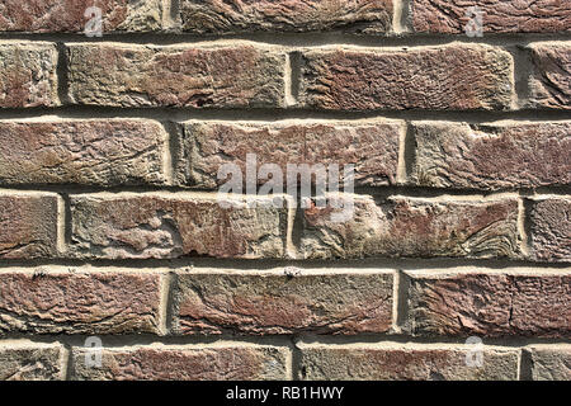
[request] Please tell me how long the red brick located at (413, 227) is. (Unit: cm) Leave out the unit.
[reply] 21.0
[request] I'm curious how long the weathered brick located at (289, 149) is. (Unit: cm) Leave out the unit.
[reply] 20.5
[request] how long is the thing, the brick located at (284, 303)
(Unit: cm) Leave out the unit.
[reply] 21.4
